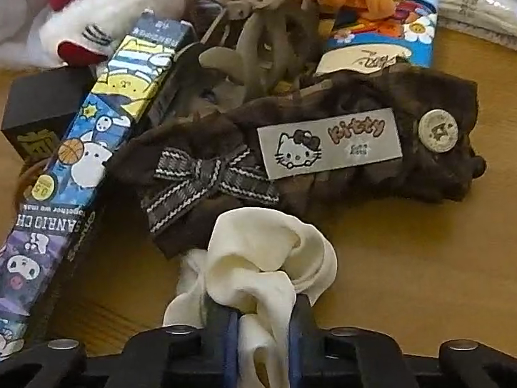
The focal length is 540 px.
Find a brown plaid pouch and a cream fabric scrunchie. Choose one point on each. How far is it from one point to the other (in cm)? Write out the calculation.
Brown plaid pouch: pixel (325, 142), depth ≈ 17.4 cm
Cream fabric scrunchie: pixel (268, 264), depth ≈ 11.8 cm
Gap across the image ≈ 3.6 cm
Depth gap = 17.4 − 11.8 = 5.6 cm
Total distance = √(gap across the image² + depth gap²) = √(3.6² + 5.6²) = 6.7 cm
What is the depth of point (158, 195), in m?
0.172
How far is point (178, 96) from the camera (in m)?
0.189
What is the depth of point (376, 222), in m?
0.192
